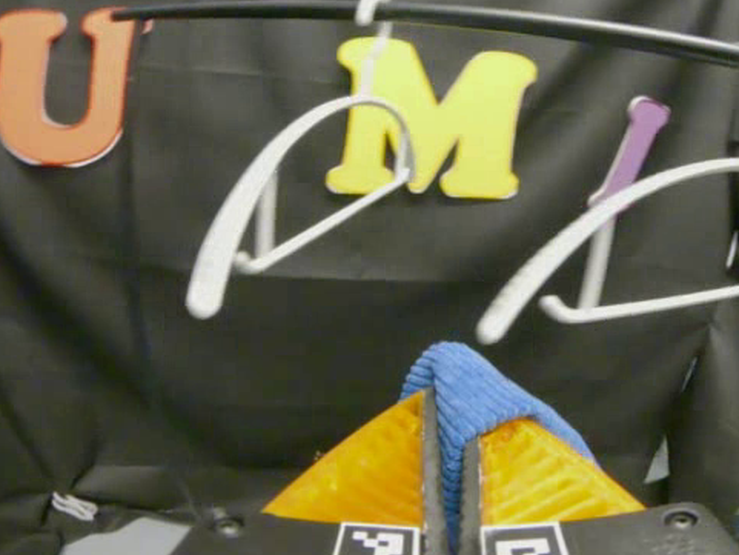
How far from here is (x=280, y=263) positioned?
2.562 ft

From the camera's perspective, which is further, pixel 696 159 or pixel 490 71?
pixel 696 159

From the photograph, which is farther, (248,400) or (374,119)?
(248,400)

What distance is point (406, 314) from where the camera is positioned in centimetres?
87.2

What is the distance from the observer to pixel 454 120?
2.278 feet

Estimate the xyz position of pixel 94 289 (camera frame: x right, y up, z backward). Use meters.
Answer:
(-0.471, -0.048, -0.751)

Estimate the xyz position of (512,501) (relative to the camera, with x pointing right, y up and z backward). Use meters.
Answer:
(0.025, -0.053, -0.087)

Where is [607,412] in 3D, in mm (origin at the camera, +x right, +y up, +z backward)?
(551, -402, -1062)

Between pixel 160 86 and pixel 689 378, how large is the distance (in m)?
1.33

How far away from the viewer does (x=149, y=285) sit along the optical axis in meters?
0.76

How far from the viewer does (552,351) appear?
0.96 m

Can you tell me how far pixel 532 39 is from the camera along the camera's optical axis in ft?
2.15

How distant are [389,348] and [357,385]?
0.383ft

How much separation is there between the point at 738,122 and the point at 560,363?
0.70 meters

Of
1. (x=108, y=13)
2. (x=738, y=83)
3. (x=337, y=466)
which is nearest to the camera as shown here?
(x=337, y=466)

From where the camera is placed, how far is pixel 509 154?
73.9cm

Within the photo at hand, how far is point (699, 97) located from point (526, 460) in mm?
998

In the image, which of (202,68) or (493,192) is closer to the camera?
(202,68)

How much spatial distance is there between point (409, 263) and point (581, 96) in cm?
44.2

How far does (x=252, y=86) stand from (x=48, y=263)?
0.48 m

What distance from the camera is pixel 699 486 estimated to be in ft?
3.08

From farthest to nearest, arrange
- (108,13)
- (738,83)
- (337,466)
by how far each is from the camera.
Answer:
1. (738,83)
2. (108,13)
3. (337,466)

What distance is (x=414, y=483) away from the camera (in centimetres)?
9.7
